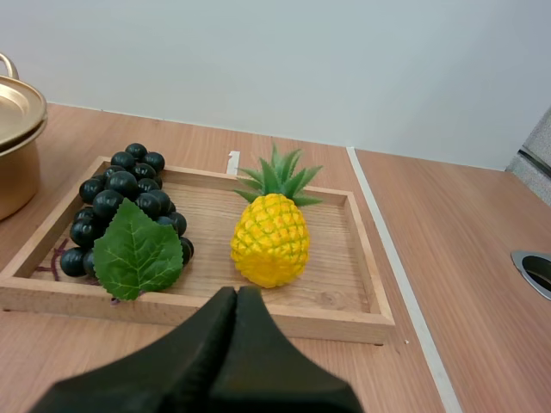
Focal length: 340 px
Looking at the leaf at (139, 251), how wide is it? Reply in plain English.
A gripper closing on the leaf at (139, 251) needs an opening of about 5.3 cm.
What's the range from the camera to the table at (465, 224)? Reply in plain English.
From the lens, the table at (465, 224) is about 38.9 cm away.
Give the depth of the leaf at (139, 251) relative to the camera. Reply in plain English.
Measured from the camera, the leaf at (139, 251) is 21.0 cm away.
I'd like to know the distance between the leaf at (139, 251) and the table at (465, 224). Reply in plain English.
Measured point to point, the leaf at (139, 251) and the table at (465, 224) are 35.6 cm apart.
